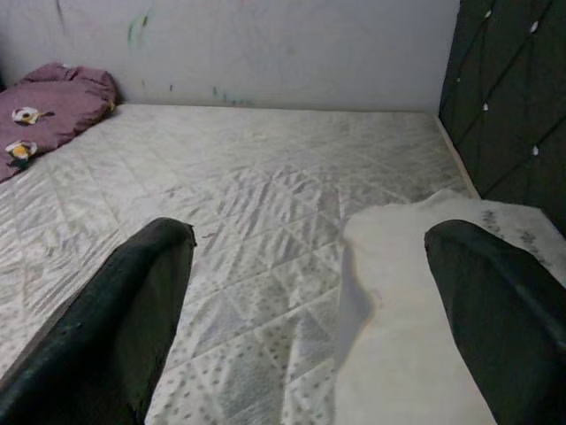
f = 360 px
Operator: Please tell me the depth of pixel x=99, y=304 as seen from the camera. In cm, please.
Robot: 6.1
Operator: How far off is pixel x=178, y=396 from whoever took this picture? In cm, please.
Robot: 47.7
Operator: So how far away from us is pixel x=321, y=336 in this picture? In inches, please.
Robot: 21.6
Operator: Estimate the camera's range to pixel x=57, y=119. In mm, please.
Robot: 1278
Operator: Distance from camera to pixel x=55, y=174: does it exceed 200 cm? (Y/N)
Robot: N
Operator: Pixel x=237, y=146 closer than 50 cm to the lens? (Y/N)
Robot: N
